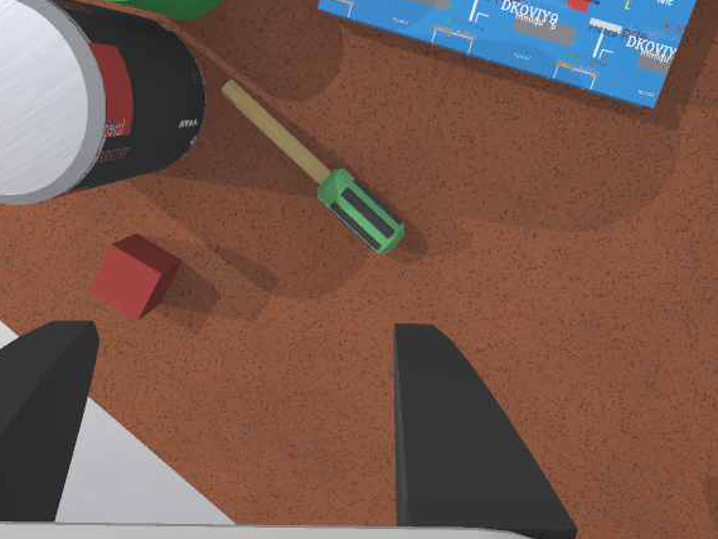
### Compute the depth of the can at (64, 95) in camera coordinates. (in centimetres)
23.6

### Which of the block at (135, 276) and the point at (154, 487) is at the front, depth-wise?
block at (135, 276)

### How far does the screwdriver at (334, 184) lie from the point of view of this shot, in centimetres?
32.5

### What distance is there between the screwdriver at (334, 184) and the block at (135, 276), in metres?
0.106

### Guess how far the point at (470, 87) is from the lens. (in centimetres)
32.5

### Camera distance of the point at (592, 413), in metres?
0.355

